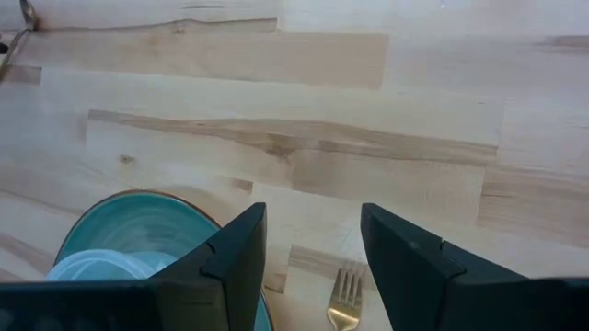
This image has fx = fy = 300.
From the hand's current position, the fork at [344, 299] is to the right.
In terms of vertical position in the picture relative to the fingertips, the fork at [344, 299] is further down.
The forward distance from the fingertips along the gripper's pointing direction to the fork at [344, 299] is 8.3 cm.
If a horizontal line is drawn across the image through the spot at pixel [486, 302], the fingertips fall above it.
